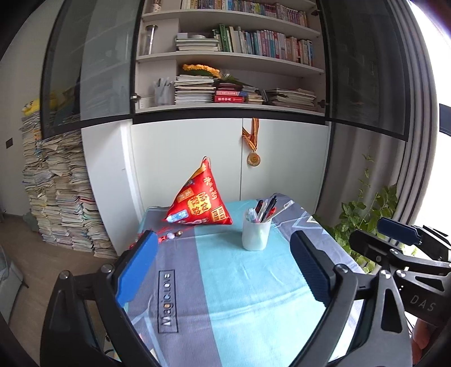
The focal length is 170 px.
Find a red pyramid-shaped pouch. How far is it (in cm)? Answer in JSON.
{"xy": [198, 204], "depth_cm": 48.2}
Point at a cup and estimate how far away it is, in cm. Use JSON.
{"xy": [256, 233], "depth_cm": 40.7}
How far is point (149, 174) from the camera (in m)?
0.777
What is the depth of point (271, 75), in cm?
95.6
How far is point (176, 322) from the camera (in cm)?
23.6
